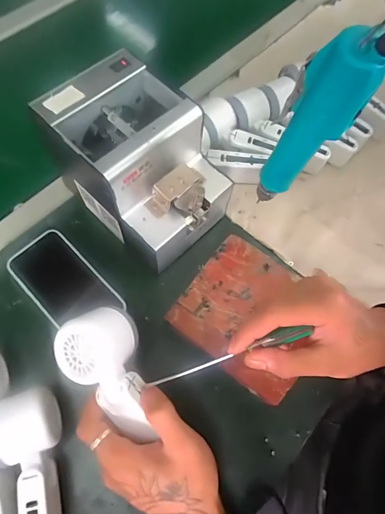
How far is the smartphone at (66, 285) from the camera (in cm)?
39.2
